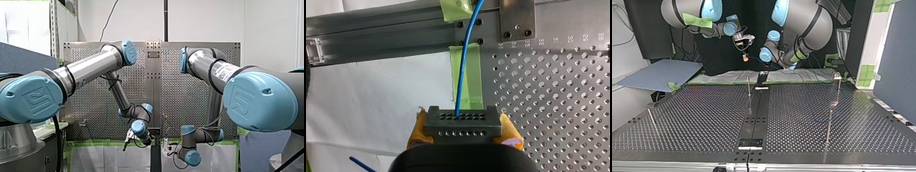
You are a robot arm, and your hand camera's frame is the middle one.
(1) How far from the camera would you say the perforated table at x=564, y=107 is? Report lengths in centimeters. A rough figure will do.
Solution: Approximately 34 cm
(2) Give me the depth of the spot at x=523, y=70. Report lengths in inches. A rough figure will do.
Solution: Approximately 13 in
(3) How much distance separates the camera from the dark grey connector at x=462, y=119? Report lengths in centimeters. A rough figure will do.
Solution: Approximately 12 cm
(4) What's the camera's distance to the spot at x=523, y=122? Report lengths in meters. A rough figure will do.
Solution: Approximately 0.36 m
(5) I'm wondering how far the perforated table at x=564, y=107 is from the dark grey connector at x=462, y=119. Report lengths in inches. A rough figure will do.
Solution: Approximately 11 in
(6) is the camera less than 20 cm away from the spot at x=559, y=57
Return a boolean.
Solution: False
